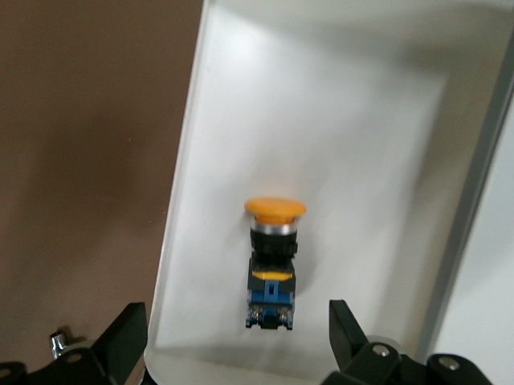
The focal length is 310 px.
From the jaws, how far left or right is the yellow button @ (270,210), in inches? Right: 0.7 inches
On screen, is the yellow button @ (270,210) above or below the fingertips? Above
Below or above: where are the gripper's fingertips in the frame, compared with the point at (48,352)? Above
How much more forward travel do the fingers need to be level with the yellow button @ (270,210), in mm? 36 millimeters
